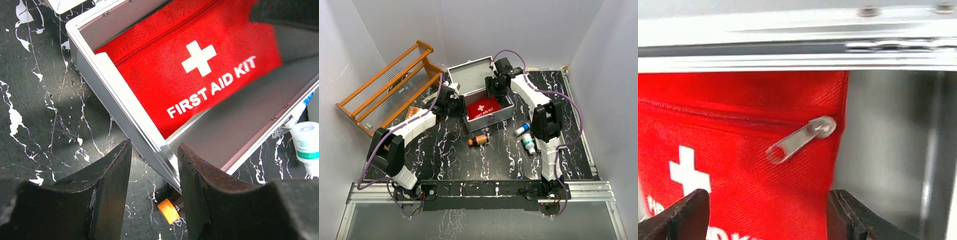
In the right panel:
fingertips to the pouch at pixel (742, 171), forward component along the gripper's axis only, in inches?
1.2 inches
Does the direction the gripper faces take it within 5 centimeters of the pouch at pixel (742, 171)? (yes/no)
yes
